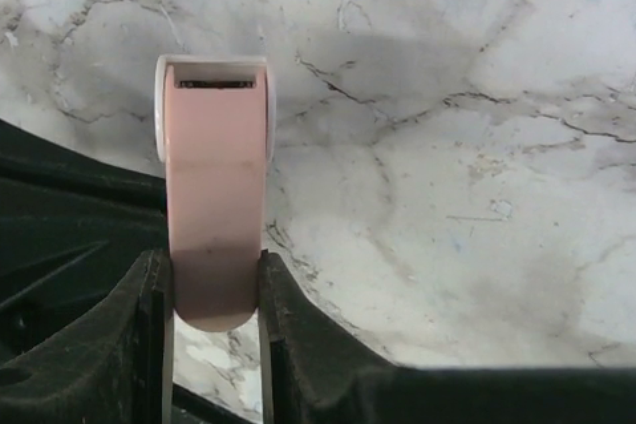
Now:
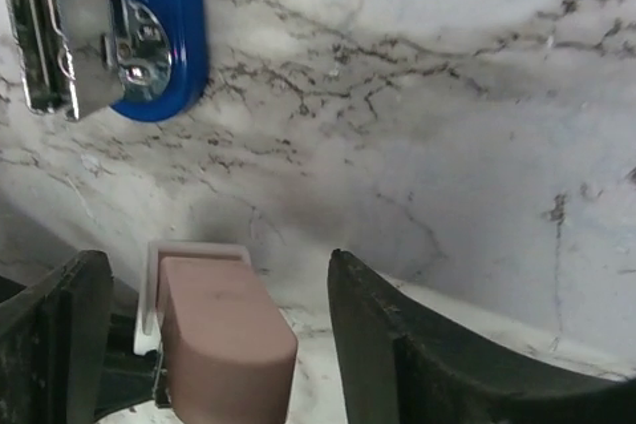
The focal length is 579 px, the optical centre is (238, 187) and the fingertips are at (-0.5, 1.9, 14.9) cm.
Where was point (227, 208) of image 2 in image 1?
[318, 0]
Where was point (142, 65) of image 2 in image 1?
out of view
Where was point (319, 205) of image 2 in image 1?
out of view
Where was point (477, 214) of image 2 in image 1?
out of view
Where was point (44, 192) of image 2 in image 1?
[136, 27]
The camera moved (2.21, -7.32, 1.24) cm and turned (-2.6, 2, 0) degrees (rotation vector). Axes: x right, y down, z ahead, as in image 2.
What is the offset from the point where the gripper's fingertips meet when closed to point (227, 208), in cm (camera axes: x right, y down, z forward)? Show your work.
In image 1: (318, 0)
Lens distortion: small
With the camera's turn undone = (318, 0) rotated by (2.6, -2, 0) degrees = (299, -29)
Shift in y = -29 - 208 = -237 px
Pixels from centre = -29 - 187 = -216 px
Depth = (focal length * move down - pixels from centre * move ahead) / shift = (579 * (-7.32) - (-216) * 1.24) / (-237) = (-4238.28 - (-267.84)) / (-237) = -3970.44 / (-237) = 16.8 cm
Right of the camera = (x - centre x) * depth / focal length = (227 - 238) * 16.8 / 579 = -0.3 cm
Down from the camera = (y - centre y) * depth / focal length = (208 - 187) * 16.8 / 579 = 0.6 cm
Offset = (right, down, depth) - fingertips = (-0.3, 0.6, 16.8) - (-0.5, 1.9, 14.9) = (0.2, -1.3, 1.9) cm
Would the fingertips close on that exact spot? no
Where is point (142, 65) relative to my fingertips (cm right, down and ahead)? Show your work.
In image 1: out of view, so can't triangulate
Estimated depth ~ 14.2 cm
Right of the camera = (x - centre x) * depth / focal length = (142 - 238) * 14.2 / 579 = -2.4 cm
Down from the camera = (y - centre y) * depth / focal length = (65 - 187) * 14.2 / 579 = -3.0 cm
Offset = (right, down, depth) - fingertips = (-2.4, -3.0, 14.2) - (-0.5, 1.9, 14.9) = (-1.9, -4.9, -0.7) cm
Would the fingertips close on that exact spot? no
